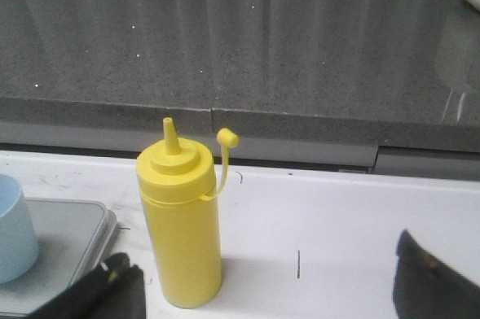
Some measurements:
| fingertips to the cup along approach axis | 205 mm. |
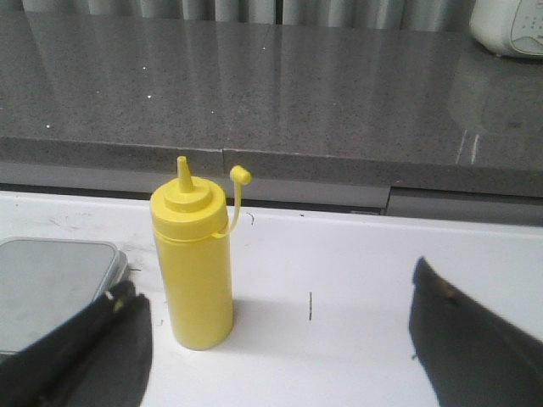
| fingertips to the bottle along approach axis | 187 mm. |
